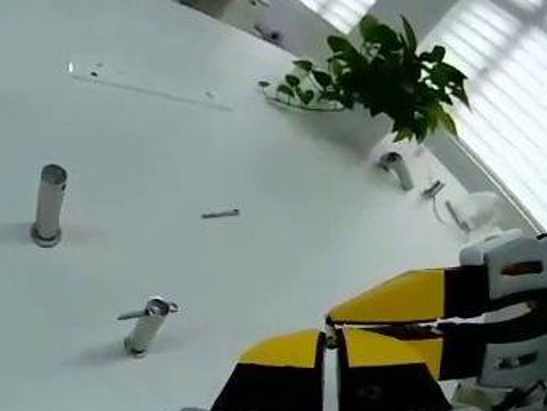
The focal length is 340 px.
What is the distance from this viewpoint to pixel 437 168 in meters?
1.507

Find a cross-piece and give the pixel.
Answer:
(130, 315)

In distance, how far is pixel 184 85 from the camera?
54.4cm

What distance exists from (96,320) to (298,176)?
1.334 feet

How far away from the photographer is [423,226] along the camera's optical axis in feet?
2.543

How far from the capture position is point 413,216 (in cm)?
77.6

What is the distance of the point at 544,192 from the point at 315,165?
2.107 metres

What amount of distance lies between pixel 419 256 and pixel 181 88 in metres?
0.543

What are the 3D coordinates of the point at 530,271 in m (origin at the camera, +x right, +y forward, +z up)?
(0.116, 0.122, -0.033)

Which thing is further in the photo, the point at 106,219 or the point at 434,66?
the point at 434,66

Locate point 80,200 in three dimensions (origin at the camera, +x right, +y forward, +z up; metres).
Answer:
(-0.174, 0.269, 0.001)

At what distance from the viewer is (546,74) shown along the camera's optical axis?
1.720 metres

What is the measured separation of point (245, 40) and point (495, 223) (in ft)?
4.043

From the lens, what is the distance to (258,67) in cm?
89.2

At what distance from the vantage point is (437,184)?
99.6cm

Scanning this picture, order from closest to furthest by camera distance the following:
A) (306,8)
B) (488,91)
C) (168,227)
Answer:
(168,227), (488,91), (306,8)

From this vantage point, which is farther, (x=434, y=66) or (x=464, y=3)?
(x=464, y=3)

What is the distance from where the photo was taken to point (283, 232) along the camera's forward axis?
422 millimetres
